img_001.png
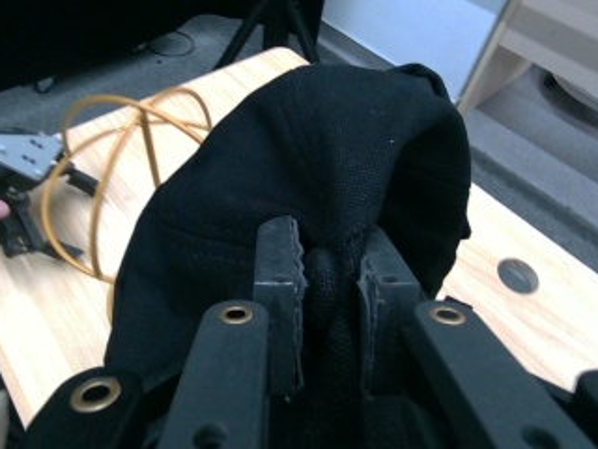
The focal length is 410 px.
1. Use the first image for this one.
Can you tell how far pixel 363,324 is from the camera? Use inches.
Maybe 3.4 inches.
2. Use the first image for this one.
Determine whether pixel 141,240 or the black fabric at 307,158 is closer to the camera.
Closer: the black fabric at 307,158
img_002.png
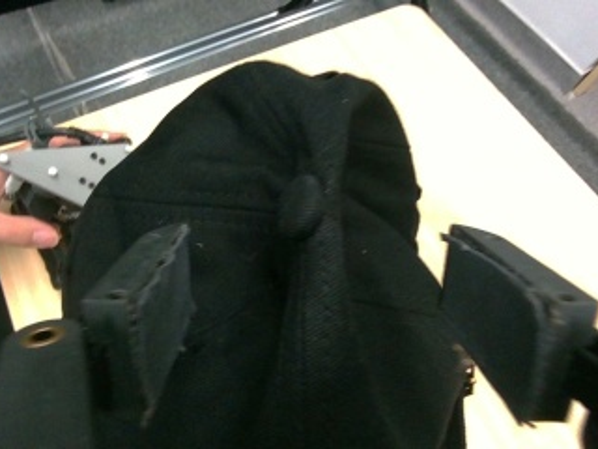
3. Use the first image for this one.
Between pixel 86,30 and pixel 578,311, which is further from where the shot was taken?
My answer is pixel 86,30.
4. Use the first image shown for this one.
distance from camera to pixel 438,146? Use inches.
The camera is 5.8 inches from pixel 438,146.
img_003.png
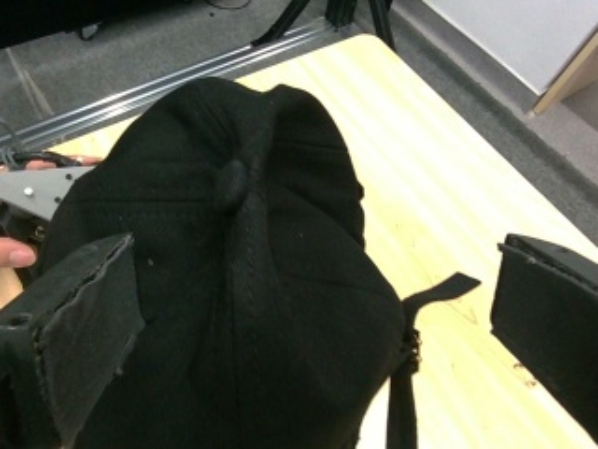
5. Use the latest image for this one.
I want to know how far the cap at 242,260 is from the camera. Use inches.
Roughly 4.3 inches from the viewpoint.
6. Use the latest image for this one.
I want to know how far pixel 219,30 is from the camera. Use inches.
It's 60.2 inches away.
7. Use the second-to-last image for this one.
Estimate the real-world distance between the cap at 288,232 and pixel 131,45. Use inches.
Around 57.4 inches.
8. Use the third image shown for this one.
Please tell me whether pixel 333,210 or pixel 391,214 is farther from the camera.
Pixel 391,214, I'd say.
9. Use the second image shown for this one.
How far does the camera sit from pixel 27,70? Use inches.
It's about 48.3 inches away.
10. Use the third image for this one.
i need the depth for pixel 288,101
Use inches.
Depth: 6.1 inches.
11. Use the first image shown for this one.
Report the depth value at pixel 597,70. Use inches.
I'd estimate 48.6 inches.
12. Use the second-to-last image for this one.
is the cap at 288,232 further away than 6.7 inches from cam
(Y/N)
N
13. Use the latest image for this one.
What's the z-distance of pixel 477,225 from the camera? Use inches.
That's 18.6 inches.
